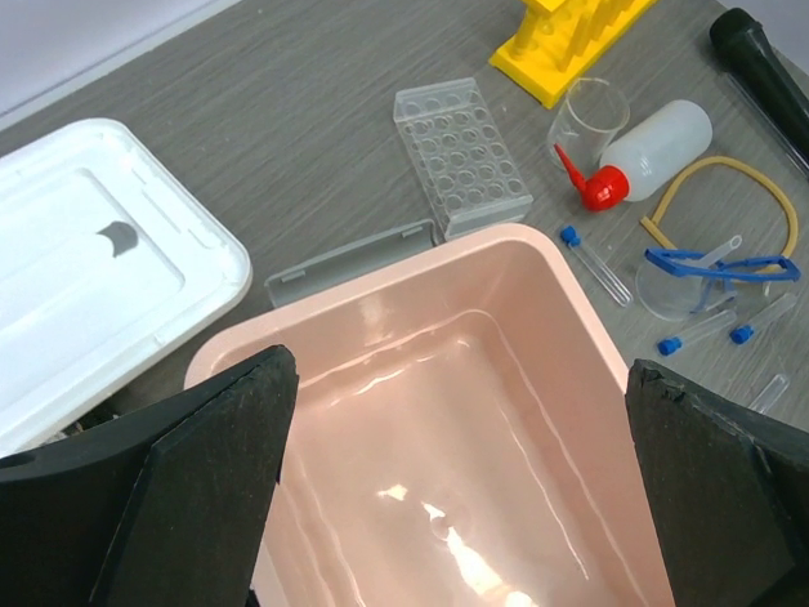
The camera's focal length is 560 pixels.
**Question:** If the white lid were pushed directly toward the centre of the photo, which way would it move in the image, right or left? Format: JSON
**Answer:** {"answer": "right"}

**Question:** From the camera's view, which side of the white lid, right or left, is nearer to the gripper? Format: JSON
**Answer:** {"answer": "right"}

